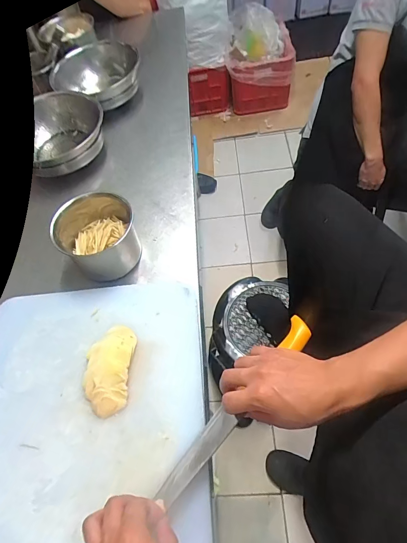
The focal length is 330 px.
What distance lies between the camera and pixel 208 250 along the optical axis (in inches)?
64.19

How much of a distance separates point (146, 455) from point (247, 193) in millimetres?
1542

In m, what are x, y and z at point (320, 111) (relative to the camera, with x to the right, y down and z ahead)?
(0.382, -0.519, 1.077)

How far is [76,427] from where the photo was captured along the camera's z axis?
0.46 meters

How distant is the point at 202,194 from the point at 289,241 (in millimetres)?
1344

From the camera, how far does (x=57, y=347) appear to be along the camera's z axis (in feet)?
1.68

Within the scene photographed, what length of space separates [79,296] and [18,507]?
11.39 inches

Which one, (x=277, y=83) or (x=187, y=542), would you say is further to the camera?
(x=277, y=83)

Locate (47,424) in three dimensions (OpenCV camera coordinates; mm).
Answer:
(-216, 212, 460)

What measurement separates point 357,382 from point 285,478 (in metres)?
0.96

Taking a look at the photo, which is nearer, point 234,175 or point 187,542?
point 187,542

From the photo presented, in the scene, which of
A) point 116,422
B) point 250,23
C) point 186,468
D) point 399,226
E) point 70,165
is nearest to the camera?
point 186,468

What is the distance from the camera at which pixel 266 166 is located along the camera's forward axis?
1.95 m

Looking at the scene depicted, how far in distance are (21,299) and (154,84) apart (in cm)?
64.5

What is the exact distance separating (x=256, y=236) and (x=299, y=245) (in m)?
1.11

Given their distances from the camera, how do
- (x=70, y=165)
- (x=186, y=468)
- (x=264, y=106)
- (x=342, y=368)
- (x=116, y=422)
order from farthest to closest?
(x=264, y=106) → (x=70, y=165) → (x=116, y=422) → (x=186, y=468) → (x=342, y=368)

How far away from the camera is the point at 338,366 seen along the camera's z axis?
371 mm

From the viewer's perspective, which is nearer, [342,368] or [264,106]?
[342,368]

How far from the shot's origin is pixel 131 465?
42.3cm

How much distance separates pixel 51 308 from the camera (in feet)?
1.78

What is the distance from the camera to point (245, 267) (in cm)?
157.2

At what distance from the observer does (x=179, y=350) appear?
50.1 cm

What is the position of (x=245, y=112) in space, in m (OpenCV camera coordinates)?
(0.269, -1.006, 2.102)
